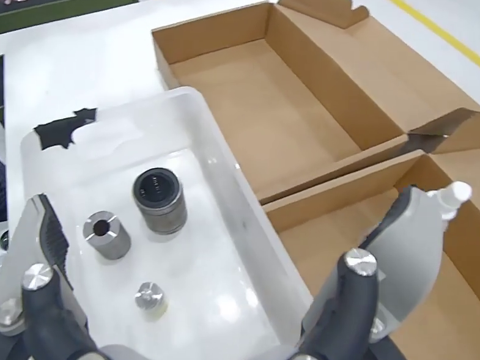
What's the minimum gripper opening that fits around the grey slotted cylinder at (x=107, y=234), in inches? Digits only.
1.4
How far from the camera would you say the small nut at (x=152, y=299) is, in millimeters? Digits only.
270
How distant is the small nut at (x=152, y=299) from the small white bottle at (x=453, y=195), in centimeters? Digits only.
26.3
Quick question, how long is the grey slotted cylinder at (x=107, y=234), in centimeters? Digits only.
5.8
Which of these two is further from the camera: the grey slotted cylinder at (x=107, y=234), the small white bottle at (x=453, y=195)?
grey slotted cylinder
